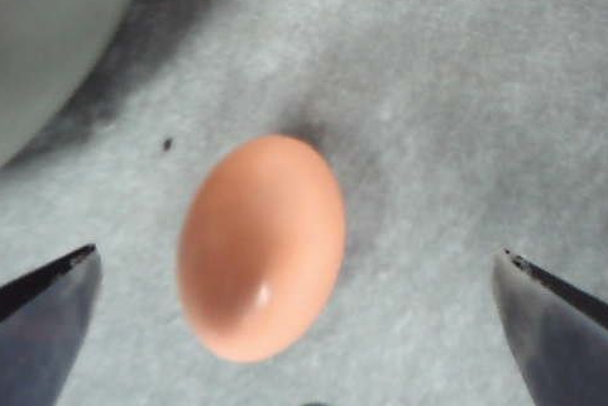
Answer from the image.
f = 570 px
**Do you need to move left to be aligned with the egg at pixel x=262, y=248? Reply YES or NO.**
YES.

